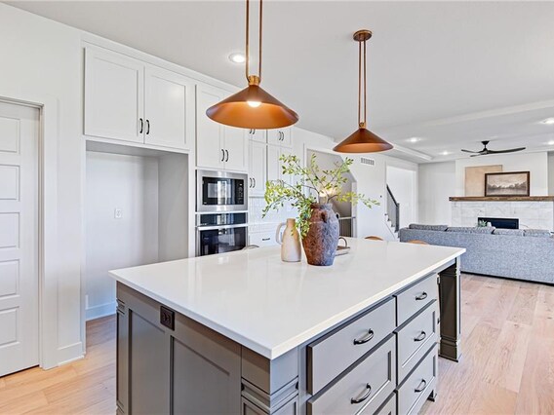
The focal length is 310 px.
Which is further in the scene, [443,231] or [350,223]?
[350,223]

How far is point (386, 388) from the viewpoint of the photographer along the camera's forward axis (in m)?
1.40

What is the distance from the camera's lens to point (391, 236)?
8222 millimetres

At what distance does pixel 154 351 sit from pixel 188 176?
7.00 ft

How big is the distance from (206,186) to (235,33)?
152 centimetres

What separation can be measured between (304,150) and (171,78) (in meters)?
2.94

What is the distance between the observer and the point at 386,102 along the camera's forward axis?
415 centimetres

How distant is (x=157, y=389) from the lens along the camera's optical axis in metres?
1.33

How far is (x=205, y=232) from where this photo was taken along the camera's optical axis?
11.0 ft

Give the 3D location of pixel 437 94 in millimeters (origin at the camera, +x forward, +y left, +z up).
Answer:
(3806, -1972, 1398)

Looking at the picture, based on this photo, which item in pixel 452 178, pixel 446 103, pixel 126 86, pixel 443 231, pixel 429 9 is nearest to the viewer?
pixel 429 9

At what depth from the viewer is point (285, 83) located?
3.49 m

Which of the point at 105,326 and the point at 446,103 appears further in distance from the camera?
the point at 446,103

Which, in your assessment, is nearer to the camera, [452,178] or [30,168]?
[30,168]

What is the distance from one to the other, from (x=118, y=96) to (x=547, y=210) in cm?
935

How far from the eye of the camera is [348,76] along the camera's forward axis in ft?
10.8

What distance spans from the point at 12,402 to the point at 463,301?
4.47 m

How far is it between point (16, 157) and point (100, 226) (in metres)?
1.25

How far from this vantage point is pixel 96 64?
8.41ft

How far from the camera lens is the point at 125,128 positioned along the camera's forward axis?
2.72 metres

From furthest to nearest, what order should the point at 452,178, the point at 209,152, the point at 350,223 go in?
1. the point at 452,178
2. the point at 350,223
3. the point at 209,152

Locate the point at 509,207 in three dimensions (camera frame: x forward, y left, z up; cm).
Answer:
(804, -605, 1)

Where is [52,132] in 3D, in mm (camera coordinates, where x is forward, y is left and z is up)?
(2340, 1680, 558)
